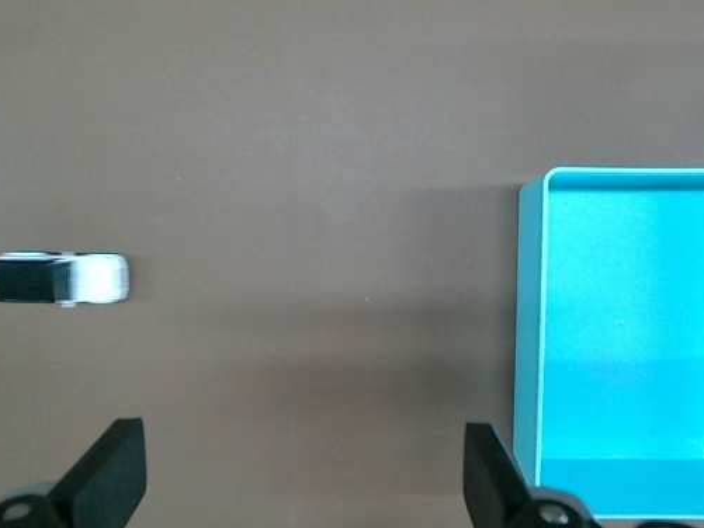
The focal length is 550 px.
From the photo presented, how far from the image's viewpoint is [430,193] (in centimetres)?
57.6

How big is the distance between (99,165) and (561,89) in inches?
19.61

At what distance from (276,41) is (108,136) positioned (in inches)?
8.09

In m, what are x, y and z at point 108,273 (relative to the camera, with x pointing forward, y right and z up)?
(0.557, -0.251, -0.009)

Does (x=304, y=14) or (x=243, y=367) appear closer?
(x=304, y=14)

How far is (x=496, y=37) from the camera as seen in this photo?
0.559 metres

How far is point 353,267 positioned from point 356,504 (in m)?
0.265

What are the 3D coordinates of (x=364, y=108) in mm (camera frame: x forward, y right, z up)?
(567, 13, 164)

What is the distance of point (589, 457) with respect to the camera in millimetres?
604

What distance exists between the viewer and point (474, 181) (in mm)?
575

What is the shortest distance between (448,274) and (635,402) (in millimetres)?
248

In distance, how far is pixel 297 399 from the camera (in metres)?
0.600

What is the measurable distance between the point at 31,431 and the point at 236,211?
1.108 ft

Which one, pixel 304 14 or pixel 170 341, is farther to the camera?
pixel 170 341

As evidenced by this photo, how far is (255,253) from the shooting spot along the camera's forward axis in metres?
0.583

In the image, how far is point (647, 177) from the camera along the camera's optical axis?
516 mm

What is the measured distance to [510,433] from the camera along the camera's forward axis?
60.3 centimetres

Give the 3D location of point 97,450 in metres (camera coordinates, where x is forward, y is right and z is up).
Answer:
(0.131, -0.061, -0.044)

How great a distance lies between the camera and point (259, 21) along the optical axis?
0.557m

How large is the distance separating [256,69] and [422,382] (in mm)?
380
